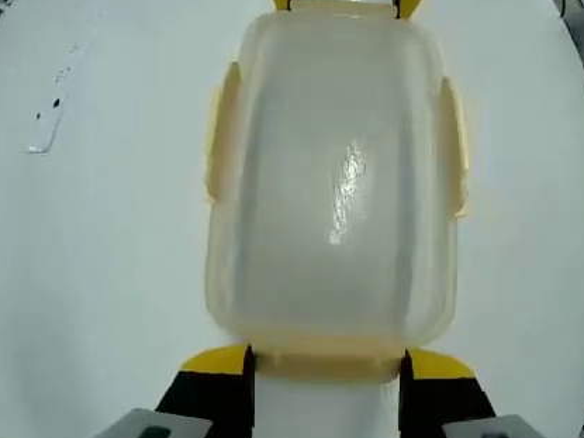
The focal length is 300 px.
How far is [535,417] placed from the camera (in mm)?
143

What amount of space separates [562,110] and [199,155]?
0.320 m

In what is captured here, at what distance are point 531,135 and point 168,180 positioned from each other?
0.286 metres

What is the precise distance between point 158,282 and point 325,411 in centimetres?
14.3

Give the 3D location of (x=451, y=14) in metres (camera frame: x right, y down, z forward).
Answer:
(0.142, -0.192, 0.200)

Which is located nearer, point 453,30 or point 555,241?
point 555,241

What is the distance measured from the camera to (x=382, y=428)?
16.1 centimetres

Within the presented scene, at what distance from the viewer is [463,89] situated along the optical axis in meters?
0.188

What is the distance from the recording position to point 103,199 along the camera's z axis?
20.4 centimetres

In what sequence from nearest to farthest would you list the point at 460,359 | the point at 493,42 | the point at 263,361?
the point at 263,361
the point at 460,359
the point at 493,42

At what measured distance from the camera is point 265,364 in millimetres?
109

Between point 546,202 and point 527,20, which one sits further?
point 527,20

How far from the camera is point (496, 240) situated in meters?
0.171

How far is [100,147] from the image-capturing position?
21.2cm

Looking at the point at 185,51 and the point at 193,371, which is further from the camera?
the point at 185,51

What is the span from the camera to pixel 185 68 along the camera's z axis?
213mm

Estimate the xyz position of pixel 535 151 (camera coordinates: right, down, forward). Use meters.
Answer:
(0.194, -0.054, 0.176)

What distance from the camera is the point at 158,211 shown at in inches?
7.76

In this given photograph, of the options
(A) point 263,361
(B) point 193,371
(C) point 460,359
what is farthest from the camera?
(C) point 460,359

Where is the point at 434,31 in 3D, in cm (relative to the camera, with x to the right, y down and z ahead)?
(11.8, -16.3, 19.8)

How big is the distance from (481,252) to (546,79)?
0.194m

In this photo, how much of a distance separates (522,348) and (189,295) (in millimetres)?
244

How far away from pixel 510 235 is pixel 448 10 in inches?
8.42
